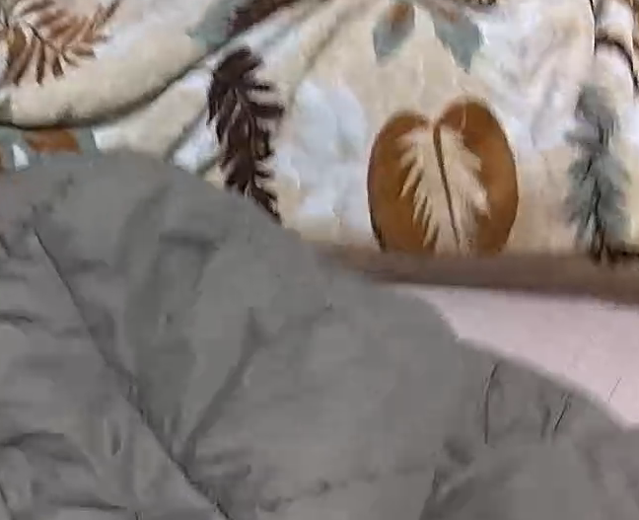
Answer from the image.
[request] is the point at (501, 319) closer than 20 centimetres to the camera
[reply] No.
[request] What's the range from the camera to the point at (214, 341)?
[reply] 18.7 centimetres.
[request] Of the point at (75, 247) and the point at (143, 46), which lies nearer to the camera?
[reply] The point at (75, 247).
